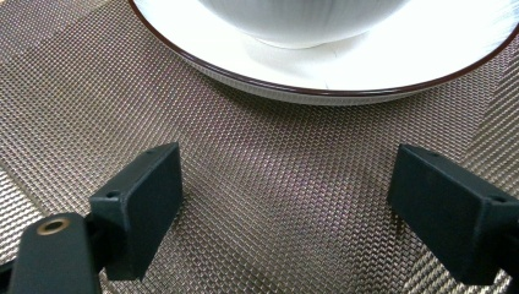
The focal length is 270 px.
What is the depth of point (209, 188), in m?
0.107
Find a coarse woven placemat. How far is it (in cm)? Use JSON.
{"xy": [285, 228], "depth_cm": 10.0}
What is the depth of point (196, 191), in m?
0.107
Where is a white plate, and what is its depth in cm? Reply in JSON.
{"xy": [442, 36], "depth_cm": 12.7}
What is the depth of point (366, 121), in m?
0.121
